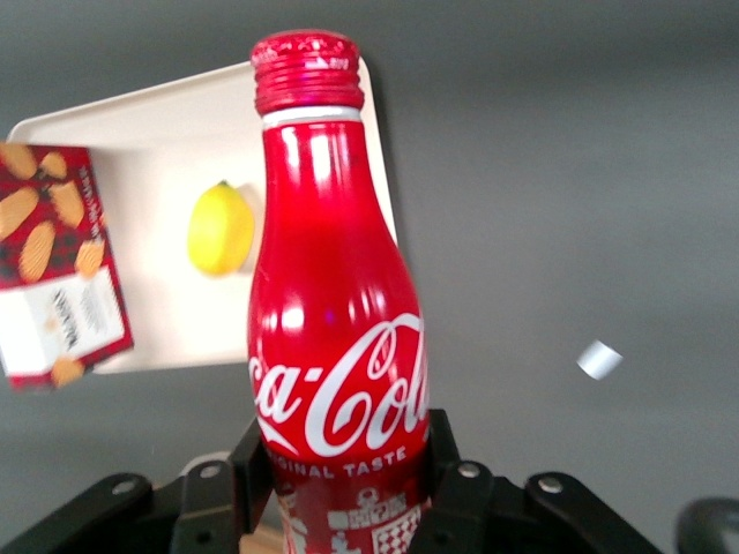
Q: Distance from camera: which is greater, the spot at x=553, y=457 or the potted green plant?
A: Not in view
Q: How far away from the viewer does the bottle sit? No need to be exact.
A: 4 in
